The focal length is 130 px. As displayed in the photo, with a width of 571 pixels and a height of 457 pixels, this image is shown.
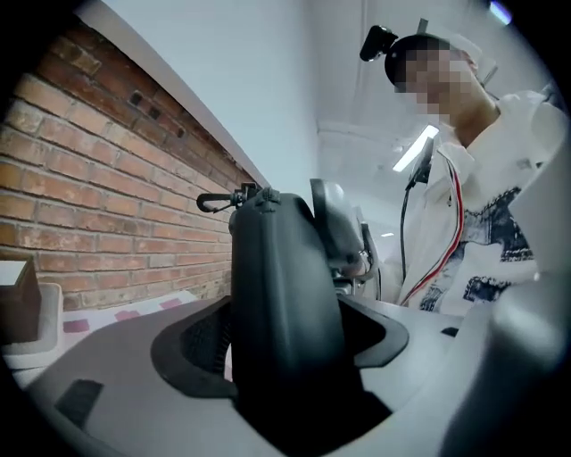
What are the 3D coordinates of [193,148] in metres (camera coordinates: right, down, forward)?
(-0.347, -0.319, 0.414)

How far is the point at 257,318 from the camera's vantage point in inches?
2.92

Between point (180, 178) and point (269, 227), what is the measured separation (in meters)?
0.53

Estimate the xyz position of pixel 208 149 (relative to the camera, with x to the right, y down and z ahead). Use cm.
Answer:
(-32.1, -35.1, 48.1)

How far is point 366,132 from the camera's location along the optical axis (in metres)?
1.44

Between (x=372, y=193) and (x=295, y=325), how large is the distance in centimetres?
351.2

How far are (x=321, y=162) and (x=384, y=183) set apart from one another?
4.604 feet

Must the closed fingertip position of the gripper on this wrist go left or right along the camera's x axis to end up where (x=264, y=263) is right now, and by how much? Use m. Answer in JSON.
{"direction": "left", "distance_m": 0.020}

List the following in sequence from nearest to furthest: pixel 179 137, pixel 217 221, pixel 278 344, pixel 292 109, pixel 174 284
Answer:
pixel 278 344, pixel 179 137, pixel 174 284, pixel 217 221, pixel 292 109

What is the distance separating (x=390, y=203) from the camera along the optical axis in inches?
106.18

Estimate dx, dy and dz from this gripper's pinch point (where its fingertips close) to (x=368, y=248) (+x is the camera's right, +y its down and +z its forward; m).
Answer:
(0.084, -0.035, 0.023)

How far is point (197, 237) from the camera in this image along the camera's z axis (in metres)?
0.57

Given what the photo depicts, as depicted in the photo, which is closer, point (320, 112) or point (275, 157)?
point (275, 157)

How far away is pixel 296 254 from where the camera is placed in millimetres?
84

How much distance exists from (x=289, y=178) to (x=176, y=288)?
1.11 metres

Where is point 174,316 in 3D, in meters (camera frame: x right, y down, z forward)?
(-0.066, 0.051, 0.060)

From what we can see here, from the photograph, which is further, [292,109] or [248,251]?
[292,109]

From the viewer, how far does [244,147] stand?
0.51 meters

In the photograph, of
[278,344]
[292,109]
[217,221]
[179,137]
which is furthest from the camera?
[292,109]

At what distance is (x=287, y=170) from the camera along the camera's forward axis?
1.04m

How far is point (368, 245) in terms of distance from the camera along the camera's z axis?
0.13m

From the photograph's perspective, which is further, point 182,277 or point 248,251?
point 182,277

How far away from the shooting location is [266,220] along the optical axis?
89 millimetres

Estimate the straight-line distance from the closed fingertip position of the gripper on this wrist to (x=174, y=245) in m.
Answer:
0.56

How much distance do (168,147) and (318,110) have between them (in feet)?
5.99

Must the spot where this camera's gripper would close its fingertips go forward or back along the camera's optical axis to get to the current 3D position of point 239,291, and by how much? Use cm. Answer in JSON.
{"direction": "back", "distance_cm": 2.7}

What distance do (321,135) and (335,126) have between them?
0.30 meters
